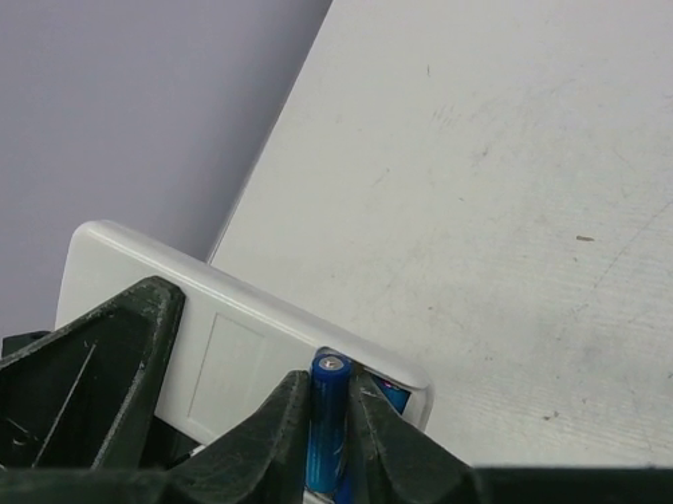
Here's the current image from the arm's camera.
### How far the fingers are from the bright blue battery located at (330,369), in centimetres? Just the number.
1.3

